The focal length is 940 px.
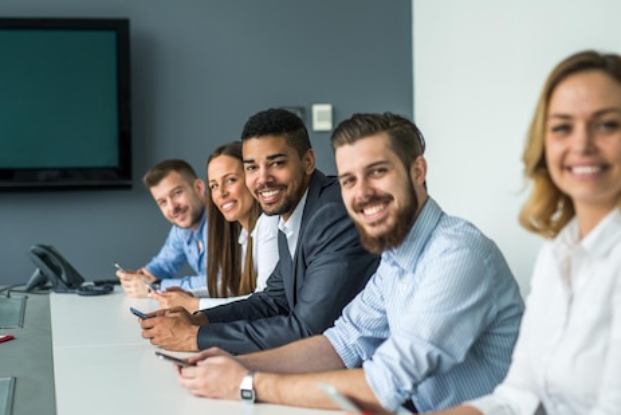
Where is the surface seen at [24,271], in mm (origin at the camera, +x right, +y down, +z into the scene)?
(-1598, 361, 5224)

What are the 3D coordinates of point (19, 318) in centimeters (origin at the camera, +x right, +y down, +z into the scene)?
(-98, 37, 315)

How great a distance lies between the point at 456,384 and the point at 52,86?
370 centimetres

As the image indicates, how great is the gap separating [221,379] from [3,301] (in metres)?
1.90

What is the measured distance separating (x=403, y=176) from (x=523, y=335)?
1.93 ft

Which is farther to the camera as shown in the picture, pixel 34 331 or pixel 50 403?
pixel 34 331

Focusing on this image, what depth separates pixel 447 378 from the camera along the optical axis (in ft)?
6.20

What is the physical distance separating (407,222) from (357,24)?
3.71 m

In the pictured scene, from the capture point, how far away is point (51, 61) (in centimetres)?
502

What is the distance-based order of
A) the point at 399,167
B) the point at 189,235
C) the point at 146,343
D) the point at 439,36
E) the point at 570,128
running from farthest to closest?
the point at 439,36, the point at 189,235, the point at 146,343, the point at 399,167, the point at 570,128

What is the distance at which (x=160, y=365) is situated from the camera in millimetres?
2347

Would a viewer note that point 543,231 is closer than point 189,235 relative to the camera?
Yes

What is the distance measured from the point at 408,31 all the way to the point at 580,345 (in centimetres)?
443

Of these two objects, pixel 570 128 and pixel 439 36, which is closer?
pixel 570 128

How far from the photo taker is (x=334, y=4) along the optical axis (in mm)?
5523

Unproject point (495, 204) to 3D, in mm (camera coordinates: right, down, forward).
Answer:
(973, -15, 4997)

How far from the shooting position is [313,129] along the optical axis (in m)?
5.53

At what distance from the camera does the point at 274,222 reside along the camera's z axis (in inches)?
134

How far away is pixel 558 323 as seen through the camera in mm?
1463

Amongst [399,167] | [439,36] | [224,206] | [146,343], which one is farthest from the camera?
[439,36]

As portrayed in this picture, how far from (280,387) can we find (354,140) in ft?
1.86

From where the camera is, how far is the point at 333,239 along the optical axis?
2630 mm

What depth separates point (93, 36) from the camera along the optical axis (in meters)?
5.09
